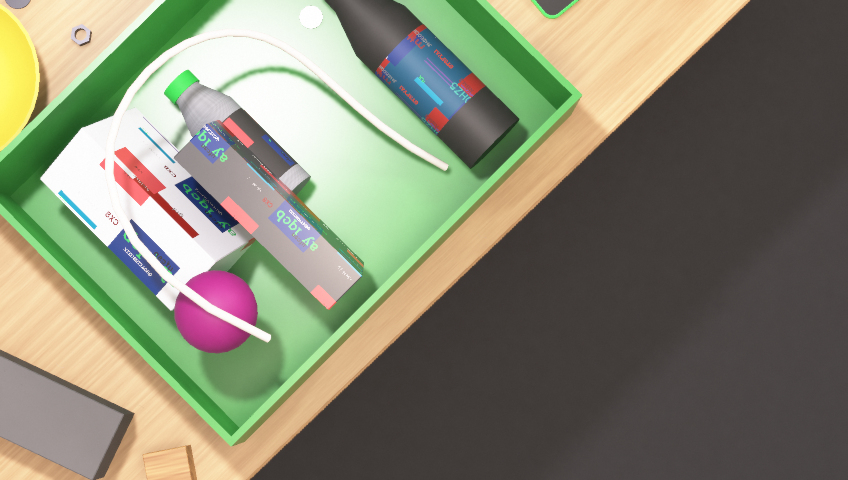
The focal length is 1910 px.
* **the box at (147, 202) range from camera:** 1.5 m
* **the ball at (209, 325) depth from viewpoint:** 1.5 m
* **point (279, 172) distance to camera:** 1.6 m
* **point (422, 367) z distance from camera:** 2.3 m
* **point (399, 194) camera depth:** 1.7 m
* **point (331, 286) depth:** 1.5 m
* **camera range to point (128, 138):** 1.6 m
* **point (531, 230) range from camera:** 2.3 m
